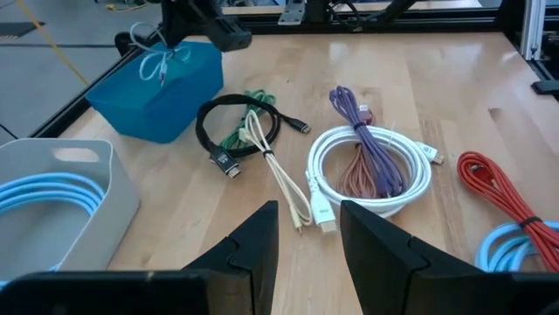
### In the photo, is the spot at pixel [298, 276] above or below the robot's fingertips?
Below.

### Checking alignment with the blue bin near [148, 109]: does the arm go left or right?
Left.

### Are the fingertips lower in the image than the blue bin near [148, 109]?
Yes.

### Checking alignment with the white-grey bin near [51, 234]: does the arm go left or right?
Left.

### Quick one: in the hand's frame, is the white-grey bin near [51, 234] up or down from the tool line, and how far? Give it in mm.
Down by 124mm.

